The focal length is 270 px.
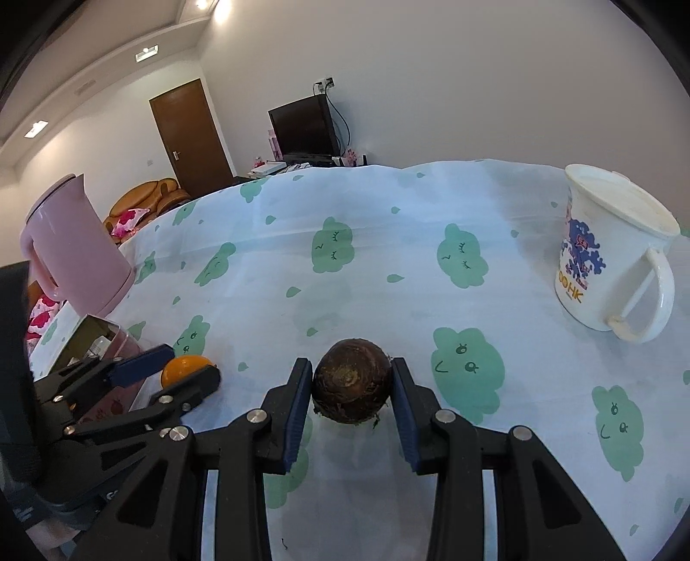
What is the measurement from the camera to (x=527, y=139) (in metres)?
0.731

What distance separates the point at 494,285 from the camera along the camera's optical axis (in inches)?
7.23

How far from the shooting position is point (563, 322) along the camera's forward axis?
0.144 m

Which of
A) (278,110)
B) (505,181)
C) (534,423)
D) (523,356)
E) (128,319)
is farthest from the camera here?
(278,110)

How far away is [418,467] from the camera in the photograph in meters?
0.062

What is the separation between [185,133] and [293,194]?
4309 mm

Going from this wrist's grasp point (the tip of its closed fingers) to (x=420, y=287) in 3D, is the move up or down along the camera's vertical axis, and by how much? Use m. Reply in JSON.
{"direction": "up", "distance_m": 0.044}

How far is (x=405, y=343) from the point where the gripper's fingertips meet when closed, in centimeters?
4.9

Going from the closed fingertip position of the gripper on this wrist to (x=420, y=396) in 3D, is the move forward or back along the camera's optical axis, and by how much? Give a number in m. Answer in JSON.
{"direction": "back", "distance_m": 0.043}

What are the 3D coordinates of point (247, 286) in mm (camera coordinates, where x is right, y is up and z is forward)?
(-98, 11, 243)

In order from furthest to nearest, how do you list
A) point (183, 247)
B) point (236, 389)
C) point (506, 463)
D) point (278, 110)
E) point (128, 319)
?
1. point (278, 110)
2. point (183, 247)
3. point (128, 319)
4. point (236, 389)
5. point (506, 463)

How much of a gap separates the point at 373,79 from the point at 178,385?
156.7 cm

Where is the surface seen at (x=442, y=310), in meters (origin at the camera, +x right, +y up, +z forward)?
(0.066, -0.009, 0.177)

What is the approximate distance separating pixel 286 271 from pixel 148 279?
0.833 feet

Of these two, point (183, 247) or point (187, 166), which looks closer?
point (183, 247)

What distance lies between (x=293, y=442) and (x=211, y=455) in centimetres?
2.7

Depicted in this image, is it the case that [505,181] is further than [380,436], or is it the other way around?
[505,181]

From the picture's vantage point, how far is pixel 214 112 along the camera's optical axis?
9.683ft

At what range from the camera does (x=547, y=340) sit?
0.139 meters

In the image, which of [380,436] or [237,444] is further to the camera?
[380,436]

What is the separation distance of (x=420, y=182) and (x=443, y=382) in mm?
187

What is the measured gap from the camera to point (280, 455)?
2.45 inches

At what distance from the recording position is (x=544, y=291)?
16.8cm

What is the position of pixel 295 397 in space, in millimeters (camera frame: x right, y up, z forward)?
(-19, -35, 88)

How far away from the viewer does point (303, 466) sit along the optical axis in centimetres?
11.7

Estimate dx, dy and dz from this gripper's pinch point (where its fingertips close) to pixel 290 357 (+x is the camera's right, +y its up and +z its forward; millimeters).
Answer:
(-41, -5, 44)

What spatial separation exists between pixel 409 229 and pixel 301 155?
189.4cm
